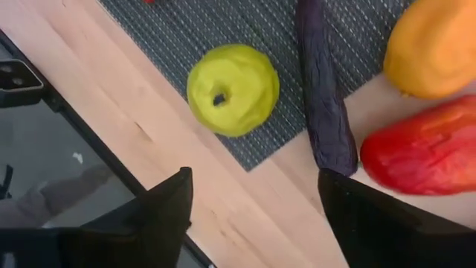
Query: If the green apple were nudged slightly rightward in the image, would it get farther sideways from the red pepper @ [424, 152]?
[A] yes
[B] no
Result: B
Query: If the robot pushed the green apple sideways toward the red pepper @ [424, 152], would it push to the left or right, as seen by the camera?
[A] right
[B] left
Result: A
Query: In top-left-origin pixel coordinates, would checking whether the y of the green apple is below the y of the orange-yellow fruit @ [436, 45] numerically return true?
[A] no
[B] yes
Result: A
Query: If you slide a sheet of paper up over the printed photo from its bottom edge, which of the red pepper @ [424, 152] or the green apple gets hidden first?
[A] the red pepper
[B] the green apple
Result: A
